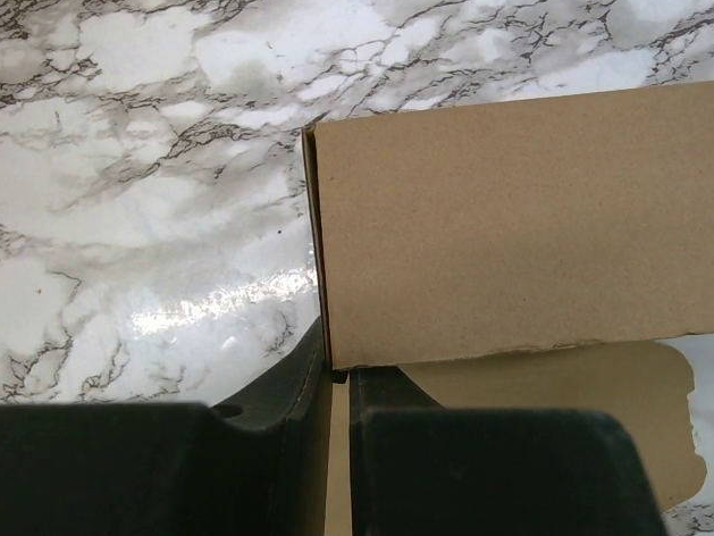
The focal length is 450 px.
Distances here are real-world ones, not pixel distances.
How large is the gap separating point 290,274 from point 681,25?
0.222m

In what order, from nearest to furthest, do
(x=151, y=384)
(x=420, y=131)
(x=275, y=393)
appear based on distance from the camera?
(x=275, y=393) → (x=420, y=131) → (x=151, y=384)

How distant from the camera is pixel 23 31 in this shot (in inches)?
8.74

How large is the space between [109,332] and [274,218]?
0.093m

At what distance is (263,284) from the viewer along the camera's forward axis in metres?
0.206

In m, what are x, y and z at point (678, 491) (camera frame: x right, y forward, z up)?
(0.143, 0.193, -0.099)

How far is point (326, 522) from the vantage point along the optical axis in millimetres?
195

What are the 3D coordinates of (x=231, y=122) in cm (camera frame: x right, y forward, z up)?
(-6.0, 21.4, 7.0)

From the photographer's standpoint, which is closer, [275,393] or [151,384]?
[275,393]

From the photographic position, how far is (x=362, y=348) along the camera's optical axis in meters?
0.097

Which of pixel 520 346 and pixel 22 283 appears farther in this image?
pixel 22 283

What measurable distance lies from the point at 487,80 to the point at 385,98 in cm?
5.0

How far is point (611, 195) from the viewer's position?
0.101m

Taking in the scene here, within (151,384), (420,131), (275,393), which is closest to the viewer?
(275,393)

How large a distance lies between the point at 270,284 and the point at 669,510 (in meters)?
0.204

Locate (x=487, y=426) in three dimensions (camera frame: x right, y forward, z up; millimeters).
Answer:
(10, 33, -12)

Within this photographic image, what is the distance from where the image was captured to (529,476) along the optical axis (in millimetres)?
30

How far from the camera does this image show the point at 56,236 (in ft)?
0.694

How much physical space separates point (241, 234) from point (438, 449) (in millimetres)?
189

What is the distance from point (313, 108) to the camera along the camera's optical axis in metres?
0.213

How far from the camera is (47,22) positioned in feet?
0.728

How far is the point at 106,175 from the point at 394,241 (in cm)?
17.6
